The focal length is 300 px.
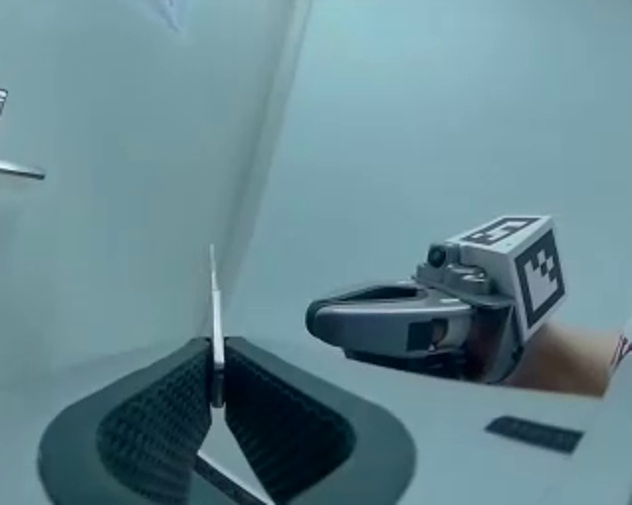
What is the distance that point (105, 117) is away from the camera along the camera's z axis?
0.468 metres

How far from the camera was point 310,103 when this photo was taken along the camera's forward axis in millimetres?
938

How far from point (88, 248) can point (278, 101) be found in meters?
0.779

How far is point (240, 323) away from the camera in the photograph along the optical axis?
1046mm

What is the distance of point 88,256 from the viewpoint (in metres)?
0.539

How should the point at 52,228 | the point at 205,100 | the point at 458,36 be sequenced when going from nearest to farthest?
the point at 52,228, the point at 205,100, the point at 458,36

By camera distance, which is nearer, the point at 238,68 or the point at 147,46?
the point at 147,46

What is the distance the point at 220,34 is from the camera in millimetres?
671

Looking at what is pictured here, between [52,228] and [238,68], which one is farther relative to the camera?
[238,68]

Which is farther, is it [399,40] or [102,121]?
[399,40]

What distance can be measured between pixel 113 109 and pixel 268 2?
704 mm

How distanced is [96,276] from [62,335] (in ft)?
0.555

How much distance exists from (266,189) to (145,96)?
20.51 inches

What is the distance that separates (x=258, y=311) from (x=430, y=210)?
0.629 m

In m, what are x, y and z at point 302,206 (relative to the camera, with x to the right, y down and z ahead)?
(-0.041, -0.146, 0.973)

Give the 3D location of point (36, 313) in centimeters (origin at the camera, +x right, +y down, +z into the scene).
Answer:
(-56.7, 16.3, 45.7)

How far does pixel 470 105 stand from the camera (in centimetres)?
83.8

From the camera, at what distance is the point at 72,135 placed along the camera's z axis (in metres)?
0.415

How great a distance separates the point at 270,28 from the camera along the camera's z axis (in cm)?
85.2

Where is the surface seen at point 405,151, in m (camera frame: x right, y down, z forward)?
(0.277, -0.291, 0.893)

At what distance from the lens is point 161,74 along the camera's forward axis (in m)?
0.552

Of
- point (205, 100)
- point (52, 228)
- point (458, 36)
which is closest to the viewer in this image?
point (52, 228)

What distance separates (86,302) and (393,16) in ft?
4.132
